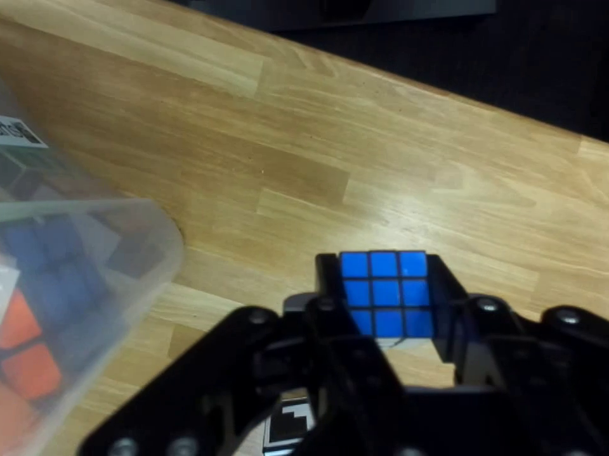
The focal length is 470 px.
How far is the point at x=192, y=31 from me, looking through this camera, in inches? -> ~11.7 in
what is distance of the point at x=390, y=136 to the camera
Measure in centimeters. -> ~31.2 cm
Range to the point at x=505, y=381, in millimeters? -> ~91 mm
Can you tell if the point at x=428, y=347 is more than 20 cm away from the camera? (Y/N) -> Y
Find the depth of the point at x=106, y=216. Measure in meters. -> ~0.215 m
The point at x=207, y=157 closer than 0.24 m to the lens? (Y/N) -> N
